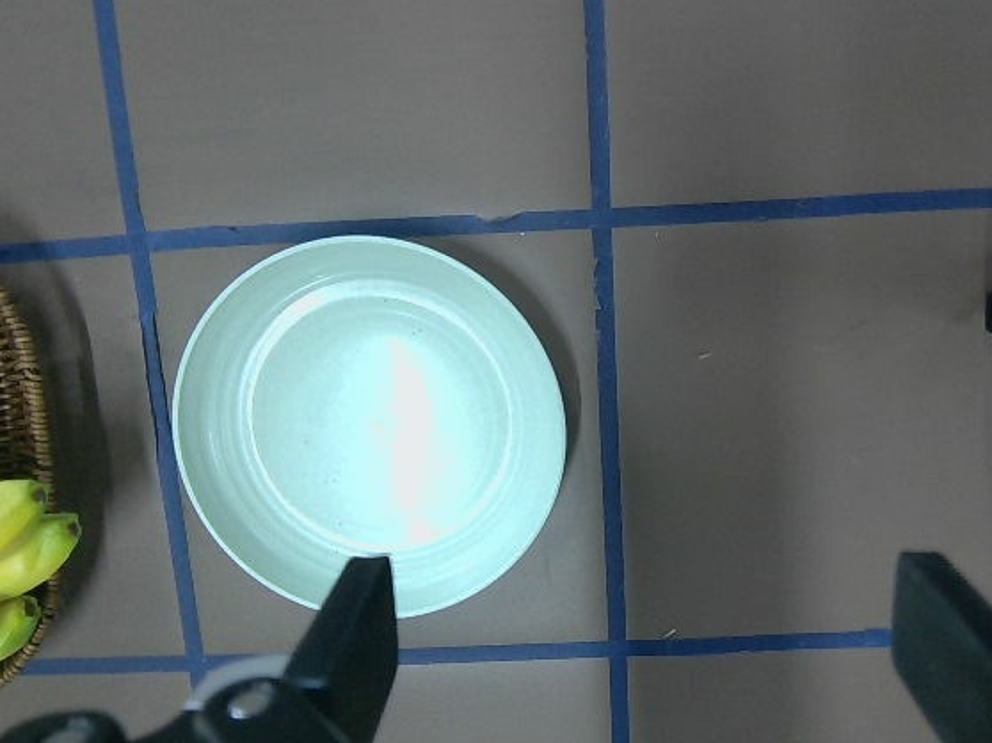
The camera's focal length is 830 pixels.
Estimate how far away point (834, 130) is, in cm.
41.2
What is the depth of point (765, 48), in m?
0.41
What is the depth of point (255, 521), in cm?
43.8
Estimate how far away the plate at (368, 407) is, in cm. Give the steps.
Actual size: about 19.8 cm
Opposite edges: (173, 405), (564, 444)
Size in pixels = sqrt((564 - 173)^2 + (444 - 405)^2) = 393 px
Depth = focal length * actual size / size in pixels = 830 * 19.8 / 393 = 41.8 cm
